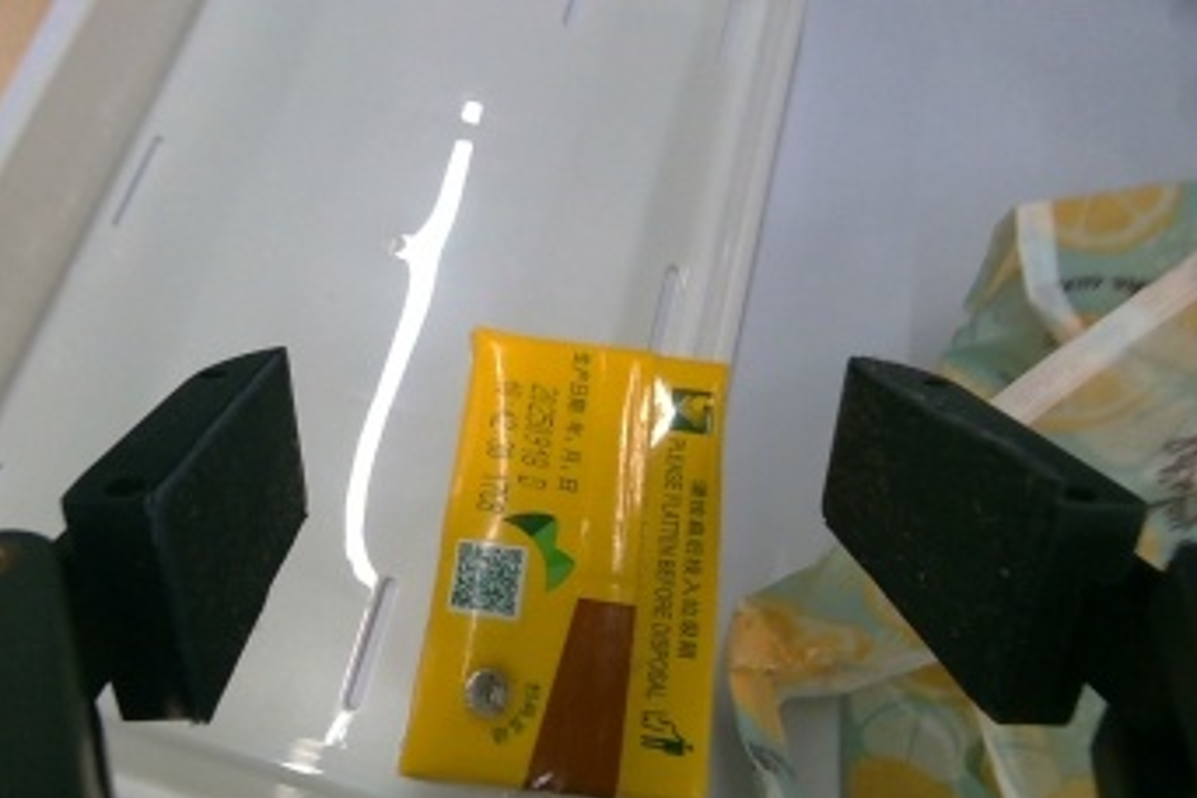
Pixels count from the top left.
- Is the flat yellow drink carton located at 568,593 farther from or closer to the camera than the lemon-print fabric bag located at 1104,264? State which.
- closer
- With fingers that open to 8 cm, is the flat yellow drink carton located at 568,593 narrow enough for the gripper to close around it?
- yep
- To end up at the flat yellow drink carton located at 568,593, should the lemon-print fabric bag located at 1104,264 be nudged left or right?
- left
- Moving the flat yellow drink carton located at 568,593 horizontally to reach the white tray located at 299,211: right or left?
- left
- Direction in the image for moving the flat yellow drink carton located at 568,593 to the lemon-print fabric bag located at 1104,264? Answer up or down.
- up
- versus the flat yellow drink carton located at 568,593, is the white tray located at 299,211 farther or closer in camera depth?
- farther
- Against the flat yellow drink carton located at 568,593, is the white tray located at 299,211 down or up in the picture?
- up
